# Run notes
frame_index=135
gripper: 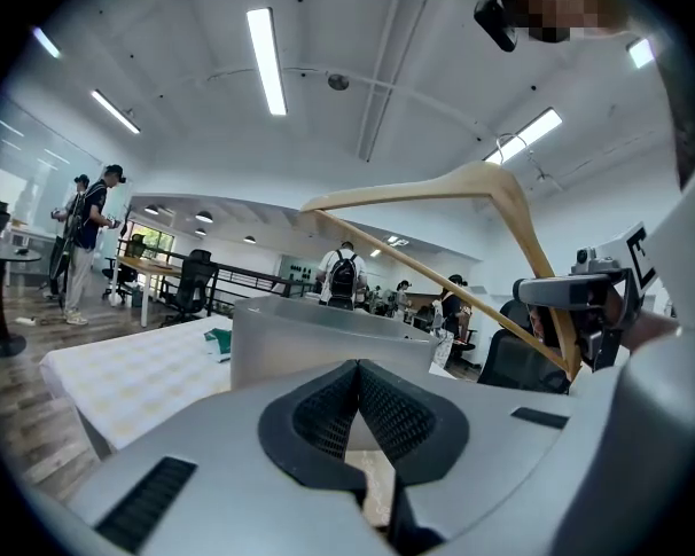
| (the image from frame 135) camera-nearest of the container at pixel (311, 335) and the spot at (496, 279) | The container at pixel (311, 335). |
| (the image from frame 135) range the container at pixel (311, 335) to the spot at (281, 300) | 0.25 m. |
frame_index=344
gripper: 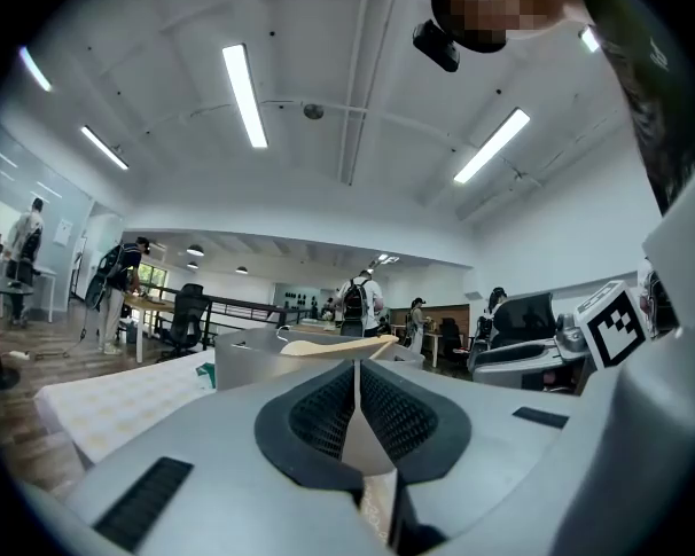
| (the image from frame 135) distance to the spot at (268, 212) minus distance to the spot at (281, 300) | 4.35 m. |
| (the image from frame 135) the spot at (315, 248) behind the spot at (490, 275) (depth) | 2.01 m. |
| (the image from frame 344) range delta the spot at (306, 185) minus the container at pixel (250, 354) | 3.08 m. |
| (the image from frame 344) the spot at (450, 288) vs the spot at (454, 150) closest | The spot at (454, 150). |
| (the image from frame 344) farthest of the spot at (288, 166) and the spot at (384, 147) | The spot at (288, 166). |
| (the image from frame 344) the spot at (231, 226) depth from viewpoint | 3.04 m. |
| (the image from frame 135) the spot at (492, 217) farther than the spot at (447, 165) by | 0.56 m. |
